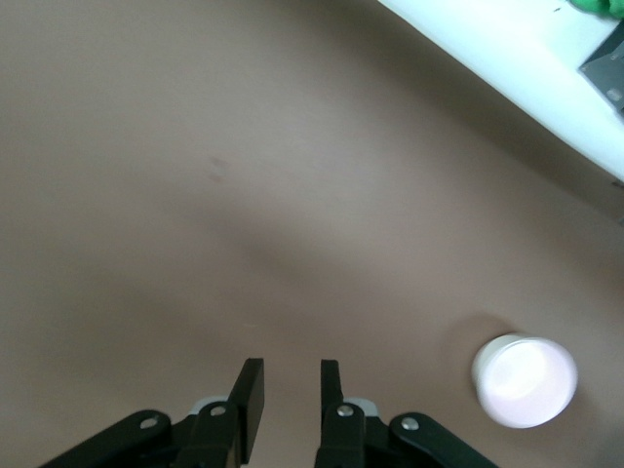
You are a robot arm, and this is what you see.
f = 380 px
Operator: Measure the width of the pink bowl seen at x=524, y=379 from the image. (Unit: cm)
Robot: 14.0 cm.
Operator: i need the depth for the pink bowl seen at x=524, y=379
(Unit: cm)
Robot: 51.6 cm.
